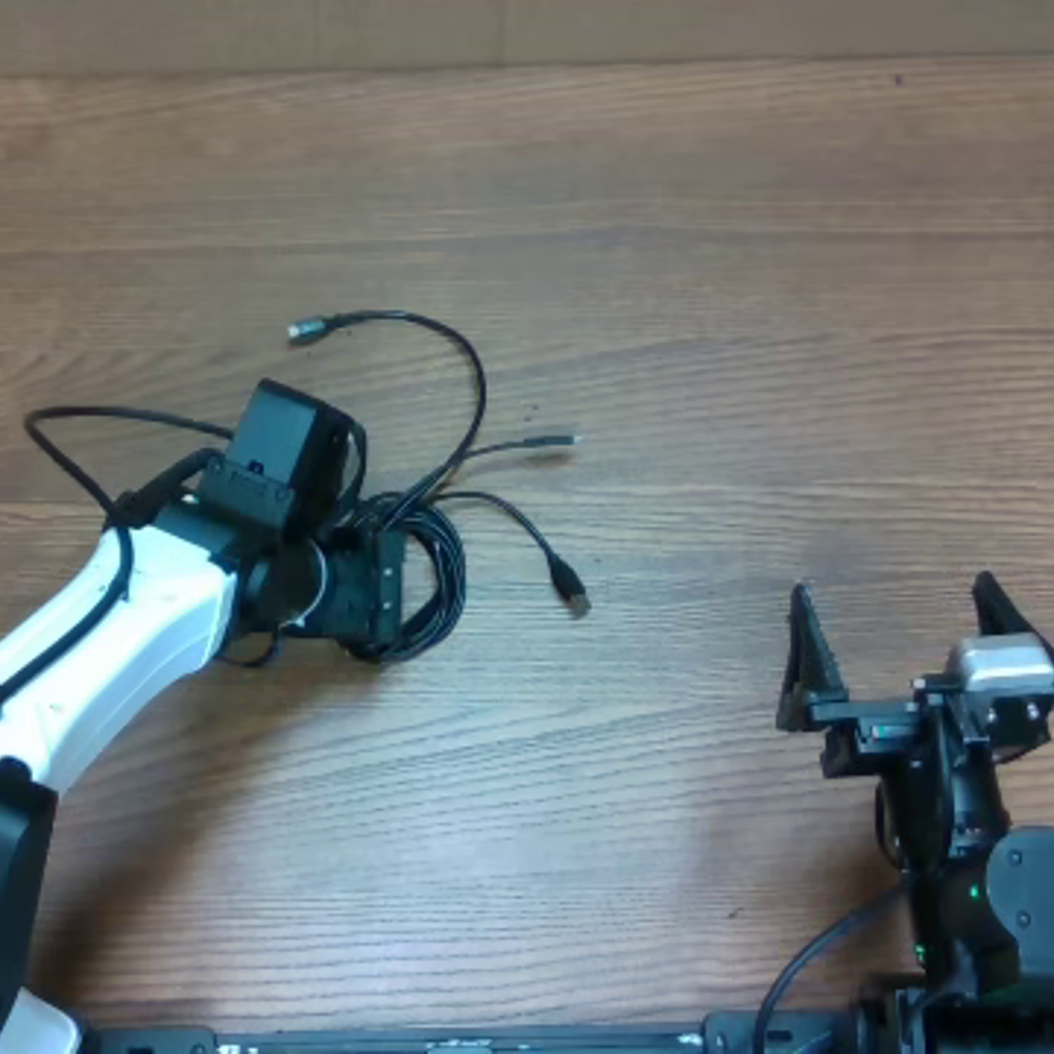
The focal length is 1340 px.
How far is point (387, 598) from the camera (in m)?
0.807
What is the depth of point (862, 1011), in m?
0.703
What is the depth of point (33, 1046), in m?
0.631
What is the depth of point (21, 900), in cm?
45.5
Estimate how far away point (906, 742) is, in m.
0.682
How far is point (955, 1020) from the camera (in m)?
0.642
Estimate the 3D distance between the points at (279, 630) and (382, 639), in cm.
6.2
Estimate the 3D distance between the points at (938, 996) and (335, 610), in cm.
37.6
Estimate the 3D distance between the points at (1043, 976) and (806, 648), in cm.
20.0
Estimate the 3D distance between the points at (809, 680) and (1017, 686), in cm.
11.6
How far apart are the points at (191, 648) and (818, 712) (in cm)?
32.7
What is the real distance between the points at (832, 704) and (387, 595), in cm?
26.2
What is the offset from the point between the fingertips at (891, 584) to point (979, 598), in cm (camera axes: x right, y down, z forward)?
4.8, 0.8, -0.3
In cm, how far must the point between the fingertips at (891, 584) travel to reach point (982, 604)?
5.0
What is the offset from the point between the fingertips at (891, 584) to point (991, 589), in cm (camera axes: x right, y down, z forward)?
4.7, 0.2, -1.9
